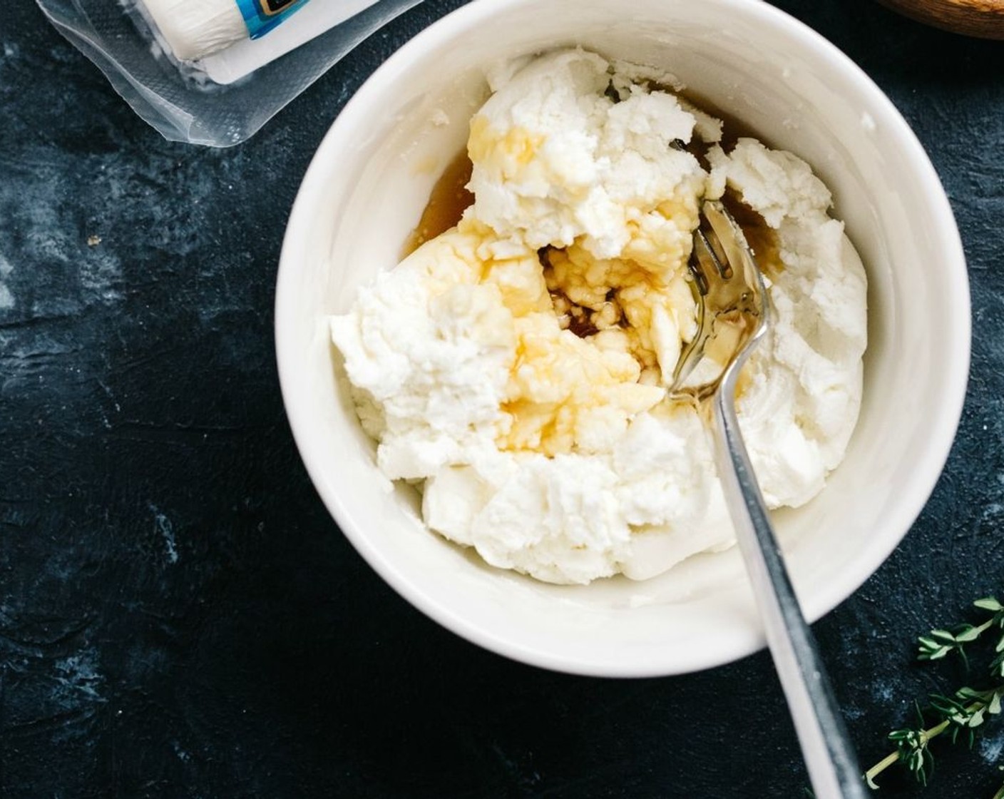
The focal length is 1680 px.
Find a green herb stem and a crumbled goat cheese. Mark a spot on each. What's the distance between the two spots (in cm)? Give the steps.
Green herb stem: pixel (895, 754), depth ≈ 41.1 cm
Crumbled goat cheese: pixel (600, 331), depth ≈ 38.8 cm
Gap in the image plane ≈ 12.6 cm
Depth gap = 41.1 − 38.8 = 2.3 cm
Total distance = √(gap in the image plane² + depth gap²) = √(12.6² + 2.3²) = 12.8 cm
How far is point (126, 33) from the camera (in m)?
0.43
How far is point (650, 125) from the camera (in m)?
0.37
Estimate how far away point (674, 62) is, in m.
0.38
